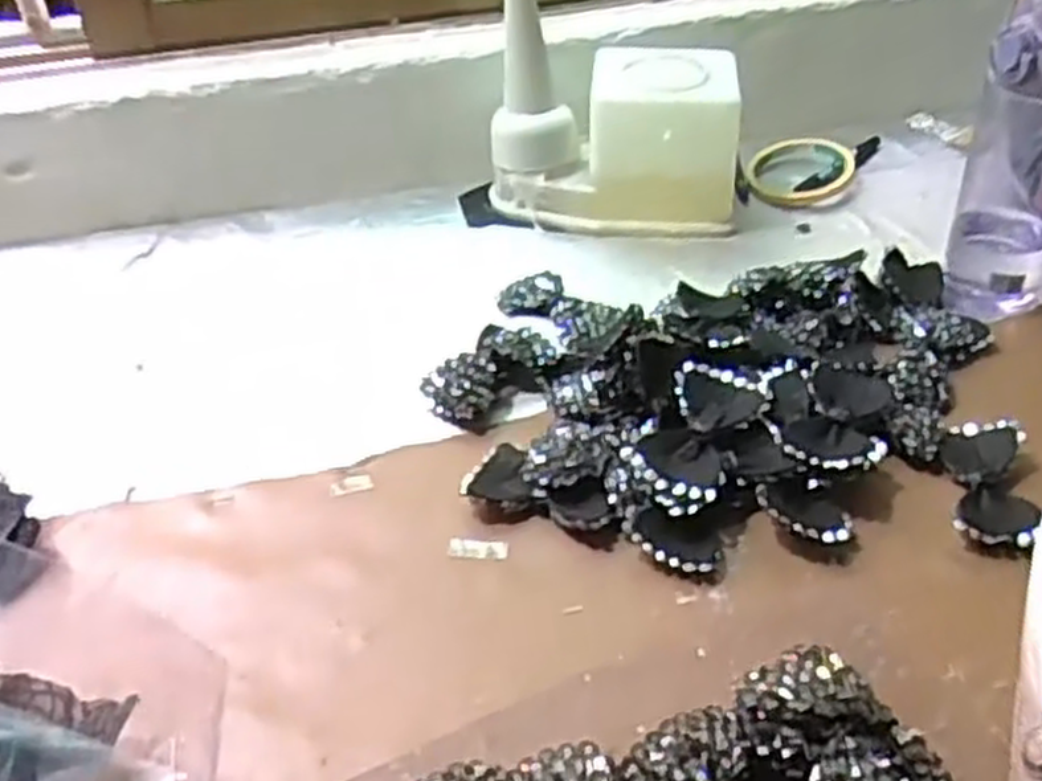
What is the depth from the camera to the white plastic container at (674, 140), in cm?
83.2
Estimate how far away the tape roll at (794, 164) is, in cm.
90.1
